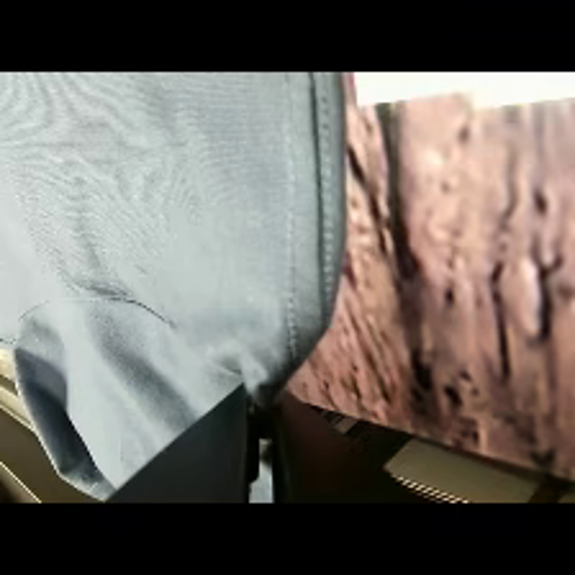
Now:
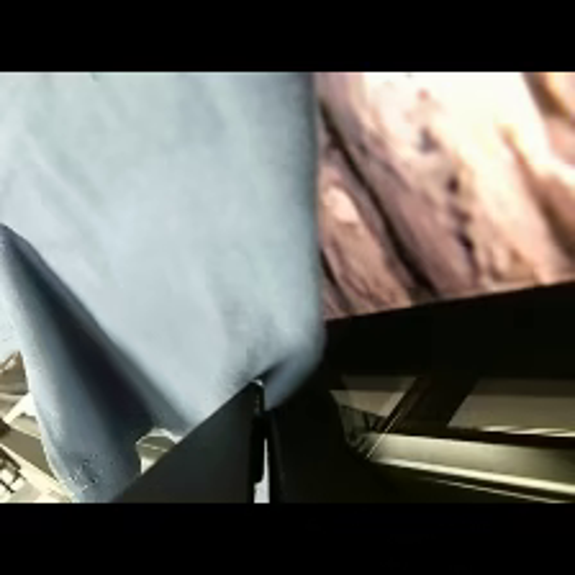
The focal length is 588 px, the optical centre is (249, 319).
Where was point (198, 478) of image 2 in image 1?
on the gripper
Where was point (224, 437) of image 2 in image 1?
on the gripper
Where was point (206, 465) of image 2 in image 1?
on the gripper
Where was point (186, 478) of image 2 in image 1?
on the gripper
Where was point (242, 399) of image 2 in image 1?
on the gripper
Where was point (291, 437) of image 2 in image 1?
on the gripper
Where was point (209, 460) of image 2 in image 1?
on the gripper
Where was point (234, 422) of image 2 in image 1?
on the gripper
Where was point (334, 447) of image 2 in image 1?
on the gripper
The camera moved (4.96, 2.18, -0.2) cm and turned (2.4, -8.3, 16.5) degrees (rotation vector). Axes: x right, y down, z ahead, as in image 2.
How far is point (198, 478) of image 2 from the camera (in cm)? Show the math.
Same point in image 1: it moves with the camera, so can't triangulate
Estimated depth ≈ 12.8 cm
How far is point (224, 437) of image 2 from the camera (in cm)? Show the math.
Same point in image 1: it moves with the camera, so can't triangulate
Estimated depth ≈ 14.6 cm
